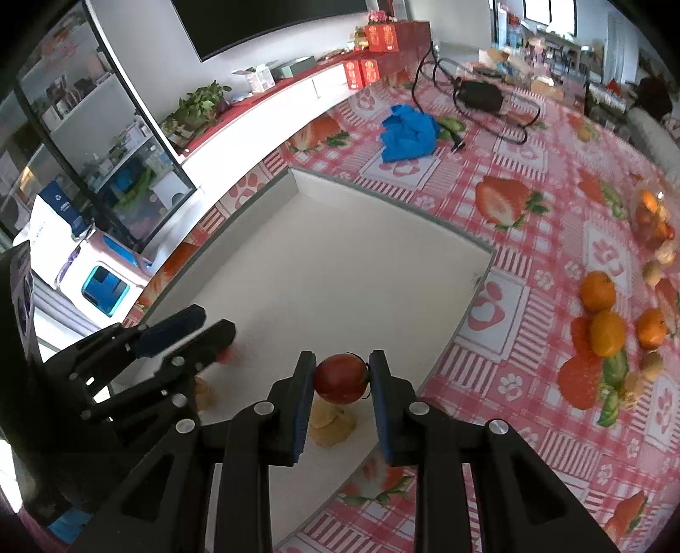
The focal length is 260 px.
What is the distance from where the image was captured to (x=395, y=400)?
0.082m

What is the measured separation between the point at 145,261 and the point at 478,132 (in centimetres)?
148.2

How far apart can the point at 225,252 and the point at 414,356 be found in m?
0.192

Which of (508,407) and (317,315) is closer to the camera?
(508,407)

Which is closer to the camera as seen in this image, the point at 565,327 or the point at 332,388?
the point at 332,388

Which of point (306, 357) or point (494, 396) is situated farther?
point (494, 396)

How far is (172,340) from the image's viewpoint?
0.148 m

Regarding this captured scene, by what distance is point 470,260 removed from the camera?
17.4cm

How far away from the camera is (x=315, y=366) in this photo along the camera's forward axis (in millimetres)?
114

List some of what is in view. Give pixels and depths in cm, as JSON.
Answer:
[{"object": "white tray", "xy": [361, 255], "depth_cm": 21.1}, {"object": "husked fruit", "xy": [332, 419], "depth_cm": 13.3}]

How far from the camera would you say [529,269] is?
17.5 cm

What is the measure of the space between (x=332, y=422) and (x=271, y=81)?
1.944 meters

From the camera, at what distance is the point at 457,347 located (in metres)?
0.163

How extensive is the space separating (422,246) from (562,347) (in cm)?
14.0

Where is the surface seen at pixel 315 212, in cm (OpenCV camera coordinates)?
(-2.7, -7.6, 24.5)

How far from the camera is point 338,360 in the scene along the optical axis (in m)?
0.112

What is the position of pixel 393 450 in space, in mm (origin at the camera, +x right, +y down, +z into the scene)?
(14, 45, 63)

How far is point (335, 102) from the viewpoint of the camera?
1.604 metres
